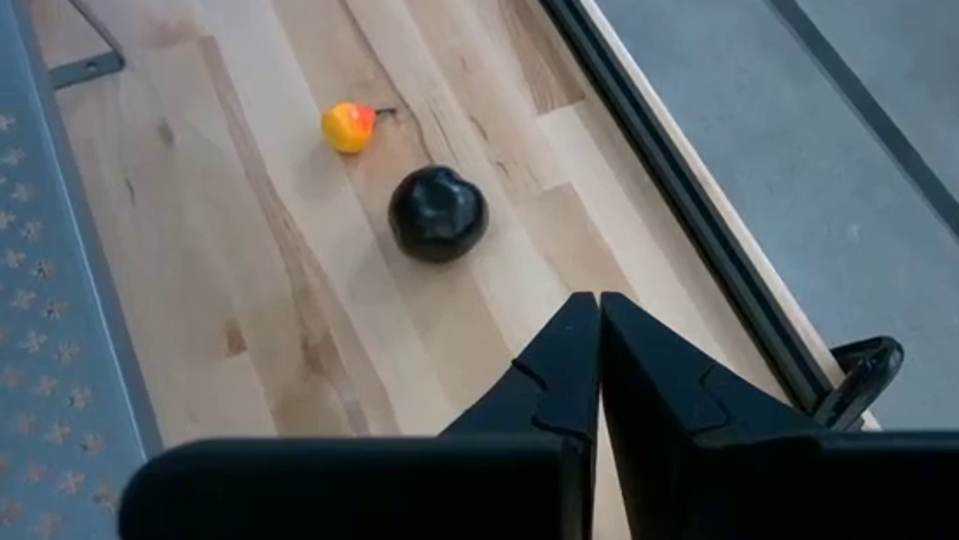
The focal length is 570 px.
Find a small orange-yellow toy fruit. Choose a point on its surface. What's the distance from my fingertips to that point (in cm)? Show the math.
Where the fingertips would meet: at (611, 322), depth ≈ 10.9 cm
Small orange-yellow toy fruit: at (351, 117), depth ≈ 35.5 cm
Forward = object depth - fingertip depth = 35.5 - 10.9 = 24.6 cm
Right of the fingertips ≈ -13.8 cm
Down from the fingertips ≈ -8.5 cm
Straight-line distance = √(forward² + right² + down²) = √(24.6² + (-13.8)² + (-8.5)²) = 29.5 cm
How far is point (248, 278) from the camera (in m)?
0.335
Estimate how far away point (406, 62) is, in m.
0.407
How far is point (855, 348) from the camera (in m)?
0.363
